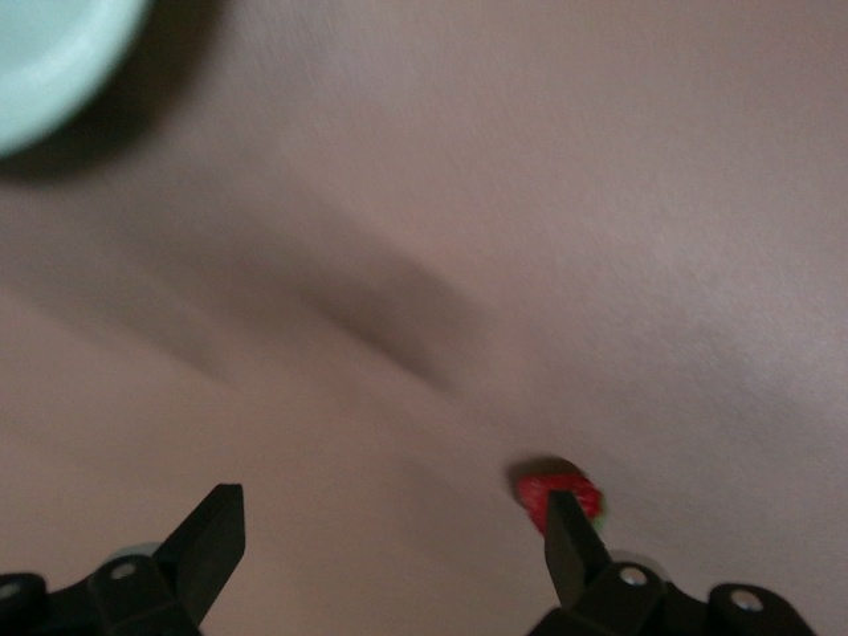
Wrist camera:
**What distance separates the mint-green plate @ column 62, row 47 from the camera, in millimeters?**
approx. 175 millimeters

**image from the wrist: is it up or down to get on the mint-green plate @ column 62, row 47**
up

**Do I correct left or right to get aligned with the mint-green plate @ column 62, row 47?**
left

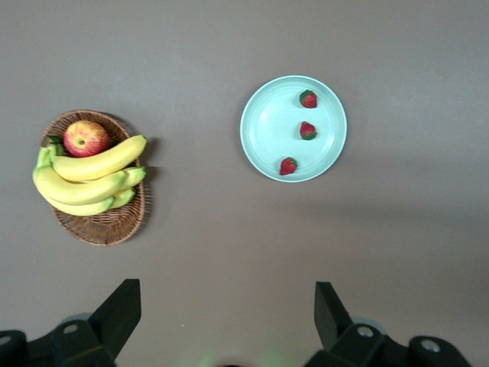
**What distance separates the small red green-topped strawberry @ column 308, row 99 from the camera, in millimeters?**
approx. 536 millimeters

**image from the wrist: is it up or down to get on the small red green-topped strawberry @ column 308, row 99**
up

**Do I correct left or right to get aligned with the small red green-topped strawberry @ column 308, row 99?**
right

